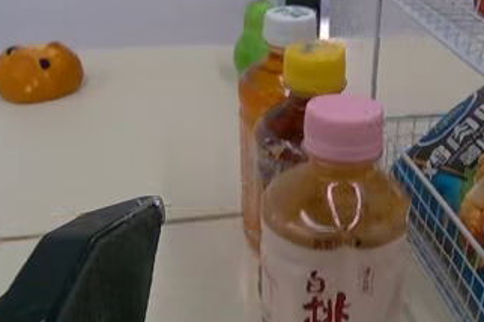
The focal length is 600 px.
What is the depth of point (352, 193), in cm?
22.5
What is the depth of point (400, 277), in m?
0.248
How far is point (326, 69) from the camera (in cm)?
27.1
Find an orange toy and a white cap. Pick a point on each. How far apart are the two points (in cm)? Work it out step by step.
Orange toy: at (36, 74), depth ≈ 57.1 cm
White cap: at (290, 23), depth ≈ 32.2 cm
Difference across the image ≈ 25.8 cm
Depth difference = 57.1 - 32.2 = 24.9 cm
Distance = √(difference across the image² + depth difference²) = √(25.8² + 24.9²) = 35.9 cm
